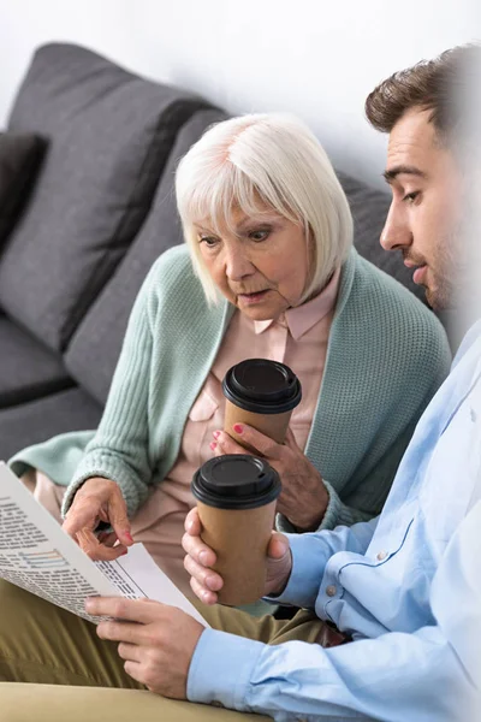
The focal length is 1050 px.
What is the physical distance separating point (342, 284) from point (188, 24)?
1.29 m

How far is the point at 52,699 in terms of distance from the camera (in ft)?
4.14

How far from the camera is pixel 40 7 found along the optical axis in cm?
335

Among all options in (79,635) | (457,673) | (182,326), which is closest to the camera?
(457,673)

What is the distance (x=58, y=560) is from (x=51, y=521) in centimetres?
8

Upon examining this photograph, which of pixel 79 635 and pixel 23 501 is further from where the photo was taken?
pixel 79 635

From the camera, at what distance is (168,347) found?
1.79m

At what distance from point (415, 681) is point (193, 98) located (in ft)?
5.36

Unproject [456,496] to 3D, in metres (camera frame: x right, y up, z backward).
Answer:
(0.26, -0.16, -1.28)

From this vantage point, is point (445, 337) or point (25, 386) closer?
point (445, 337)

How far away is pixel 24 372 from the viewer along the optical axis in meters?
2.50

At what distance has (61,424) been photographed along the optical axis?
2.30 metres

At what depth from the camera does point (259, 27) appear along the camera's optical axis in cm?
243

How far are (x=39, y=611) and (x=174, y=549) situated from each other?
361mm

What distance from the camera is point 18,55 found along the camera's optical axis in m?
3.56

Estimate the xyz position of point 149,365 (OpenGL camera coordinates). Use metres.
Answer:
(-0.16, -0.01, -1.81)

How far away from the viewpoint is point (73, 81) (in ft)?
8.97

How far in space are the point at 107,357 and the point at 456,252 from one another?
1063mm

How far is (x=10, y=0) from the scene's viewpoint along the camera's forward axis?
3496 millimetres

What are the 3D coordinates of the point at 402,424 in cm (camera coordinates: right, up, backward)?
(26, -10, -169)

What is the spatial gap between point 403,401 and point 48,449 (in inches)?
28.4

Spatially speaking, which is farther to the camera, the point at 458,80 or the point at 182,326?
the point at 182,326

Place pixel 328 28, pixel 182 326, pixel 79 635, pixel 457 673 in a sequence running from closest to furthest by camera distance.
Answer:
pixel 457 673 < pixel 79 635 < pixel 182 326 < pixel 328 28
